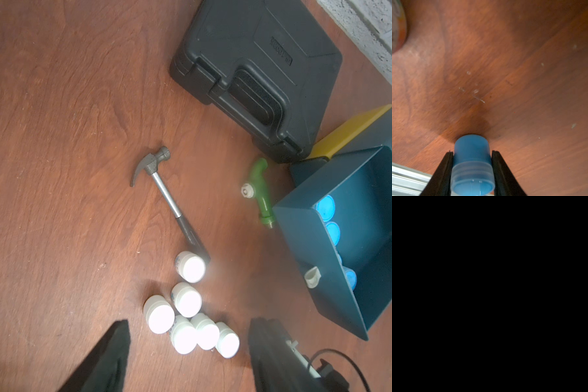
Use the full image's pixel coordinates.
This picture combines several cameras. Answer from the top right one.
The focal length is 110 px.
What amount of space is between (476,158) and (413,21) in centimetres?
8.6

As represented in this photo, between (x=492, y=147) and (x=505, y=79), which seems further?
(x=492, y=147)

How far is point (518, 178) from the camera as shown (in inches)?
6.89

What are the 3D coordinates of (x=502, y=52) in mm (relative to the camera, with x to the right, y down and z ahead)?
(6, -24, 63)

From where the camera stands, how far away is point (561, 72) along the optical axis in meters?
0.079

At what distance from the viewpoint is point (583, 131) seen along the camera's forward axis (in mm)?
128

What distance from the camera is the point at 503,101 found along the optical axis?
0.274 ft

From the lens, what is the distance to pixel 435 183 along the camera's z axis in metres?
0.057

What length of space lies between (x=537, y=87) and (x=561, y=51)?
0.077ft

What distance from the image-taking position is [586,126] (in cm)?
12.3

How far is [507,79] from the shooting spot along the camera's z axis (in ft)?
0.241

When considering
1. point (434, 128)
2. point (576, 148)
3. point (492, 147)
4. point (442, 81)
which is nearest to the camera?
point (442, 81)

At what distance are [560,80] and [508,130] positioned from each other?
5.4cm

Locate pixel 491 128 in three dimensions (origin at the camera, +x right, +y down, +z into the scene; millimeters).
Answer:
(1, 25, 98)

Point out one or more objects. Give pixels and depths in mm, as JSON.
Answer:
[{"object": "table", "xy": [525, 84], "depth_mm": 79}, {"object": "blue can", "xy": [472, 163], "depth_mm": 77}]

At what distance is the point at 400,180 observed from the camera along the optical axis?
0.411ft

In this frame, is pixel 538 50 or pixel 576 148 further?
pixel 576 148

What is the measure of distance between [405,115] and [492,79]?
0.068m
